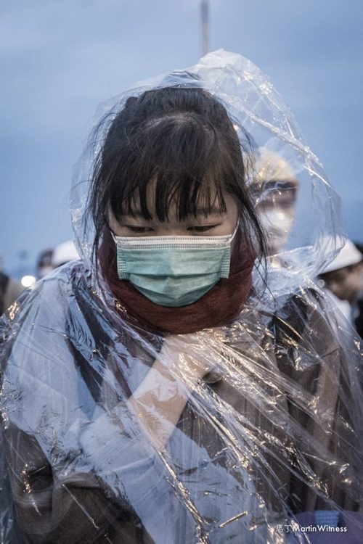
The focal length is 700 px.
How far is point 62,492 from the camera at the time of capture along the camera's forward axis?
1426 mm

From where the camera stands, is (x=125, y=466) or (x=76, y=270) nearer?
(x=125, y=466)

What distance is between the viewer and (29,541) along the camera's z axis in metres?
1.46

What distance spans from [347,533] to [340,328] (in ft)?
1.58

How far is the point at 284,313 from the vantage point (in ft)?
5.61

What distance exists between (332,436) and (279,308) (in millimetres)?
325

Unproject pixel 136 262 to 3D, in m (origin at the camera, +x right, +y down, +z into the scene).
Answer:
(-0.10, -0.02, 1.61)

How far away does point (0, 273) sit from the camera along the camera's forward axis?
3.46 m

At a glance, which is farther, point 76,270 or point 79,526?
point 76,270

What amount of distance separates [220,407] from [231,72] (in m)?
0.89

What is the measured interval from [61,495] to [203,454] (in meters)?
0.30

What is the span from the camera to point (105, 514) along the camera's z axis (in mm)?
1424

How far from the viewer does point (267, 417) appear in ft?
5.16

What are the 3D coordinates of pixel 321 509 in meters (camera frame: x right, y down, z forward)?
(0.31, 0.52, 1.54)

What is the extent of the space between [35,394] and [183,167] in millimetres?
589

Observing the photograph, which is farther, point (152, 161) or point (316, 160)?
point (316, 160)

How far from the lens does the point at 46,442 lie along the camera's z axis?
58.4 inches

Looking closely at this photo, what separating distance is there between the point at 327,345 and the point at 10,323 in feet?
2.51

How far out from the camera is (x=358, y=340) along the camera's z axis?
5.80 feet

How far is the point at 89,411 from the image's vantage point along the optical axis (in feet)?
4.91

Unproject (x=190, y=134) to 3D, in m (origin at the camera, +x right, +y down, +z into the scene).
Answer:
(0.02, -0.31, 1.57)
